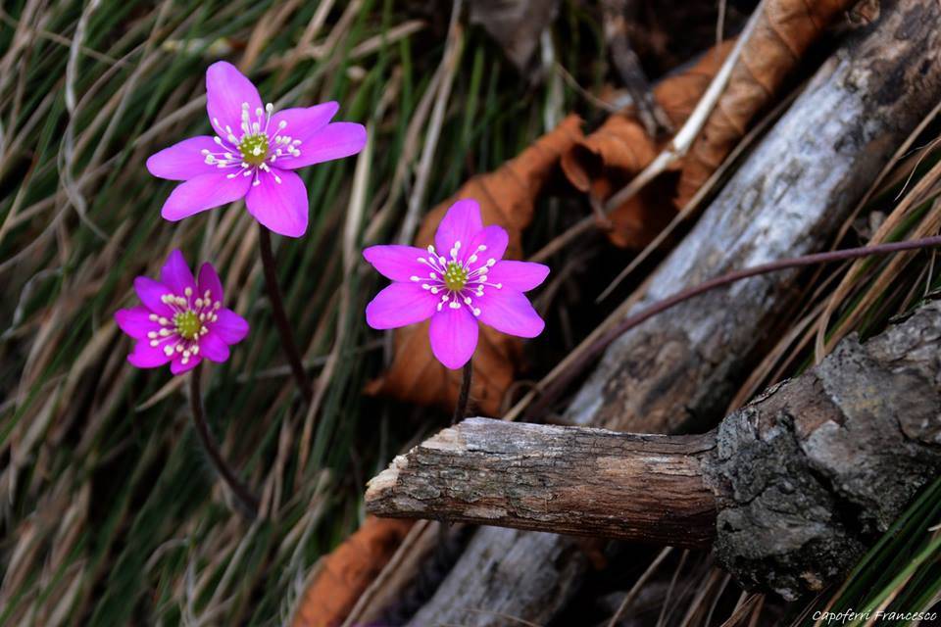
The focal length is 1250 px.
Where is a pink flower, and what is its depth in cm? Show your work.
Position in the image: (253, 155)
Endpoints: (151, 172), (365, 133)
Apparent size = √((365 − 151)² + (172 − 133)²) = 218 px
True size ≈ 2.8 cm
Distance from the camera = focal length × true size / apparent size = 1250 × 2.8 / 218 = 16.1 cm
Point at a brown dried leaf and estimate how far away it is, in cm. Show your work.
Position in the image: (493, 345)
Endpoints: (428, 404), (569, 116)
Apparent size = √((569 − 428)² + (404 − 116)²) = 321 px
True size ≈ 5.0 cm
Distance from the camera = focal length × true size / apparent size = 1250 × 5.0 / 321 = 19.5 cm
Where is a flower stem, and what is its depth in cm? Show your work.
Position in the image: (281, 314)
Endpoints: (258, 226), (309, 403)
Apparent size = √((309 − 258)² + (403 − 226)²) = 184 px
True size ≈ 2.6 cm
Distance from the camera = focal length × true size / apparent size = 1250 × 2.6 / 184 = 17.7 cm
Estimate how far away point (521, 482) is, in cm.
14.9
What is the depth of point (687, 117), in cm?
19.8
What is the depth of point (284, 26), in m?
0.218
